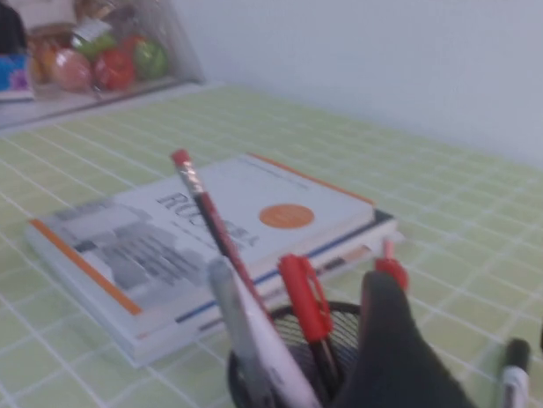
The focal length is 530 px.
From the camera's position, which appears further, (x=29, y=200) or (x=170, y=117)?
(x=170, y=117)

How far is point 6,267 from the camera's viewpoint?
0.48 meters

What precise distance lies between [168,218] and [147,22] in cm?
82.8

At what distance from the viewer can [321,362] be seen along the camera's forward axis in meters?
0.25

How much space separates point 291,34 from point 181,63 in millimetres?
344

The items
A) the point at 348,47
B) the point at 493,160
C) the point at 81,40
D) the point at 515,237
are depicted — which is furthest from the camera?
the point at 81,40

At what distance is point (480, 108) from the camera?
73.8 cm

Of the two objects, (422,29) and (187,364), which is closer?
(187,364)

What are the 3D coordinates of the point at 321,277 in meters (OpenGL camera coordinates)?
(0.044, -0.064, -0.466)

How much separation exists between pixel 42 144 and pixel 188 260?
452mm

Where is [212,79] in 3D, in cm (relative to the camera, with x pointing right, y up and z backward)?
(-12.5, 26.4, -113.7)

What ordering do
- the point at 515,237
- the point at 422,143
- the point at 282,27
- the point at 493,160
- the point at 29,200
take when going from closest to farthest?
the point at 515,237 < the point at 29,200 < the point at 493,160 < the point at 422,143 < the point at 282,27

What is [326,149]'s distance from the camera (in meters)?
0.76

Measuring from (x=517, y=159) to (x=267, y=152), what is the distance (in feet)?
1.10

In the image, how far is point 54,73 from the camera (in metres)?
1.08

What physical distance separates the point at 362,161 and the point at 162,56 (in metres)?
0.63

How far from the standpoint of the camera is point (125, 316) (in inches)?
14.48

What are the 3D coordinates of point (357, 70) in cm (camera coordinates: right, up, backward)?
(13.8, 21.4, -86.2)

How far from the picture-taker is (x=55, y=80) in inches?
42.96

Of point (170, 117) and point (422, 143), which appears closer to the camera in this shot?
point (422, 143)

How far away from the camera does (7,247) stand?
511 mm

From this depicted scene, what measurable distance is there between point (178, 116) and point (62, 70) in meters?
0.33

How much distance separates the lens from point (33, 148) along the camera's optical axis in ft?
2.47
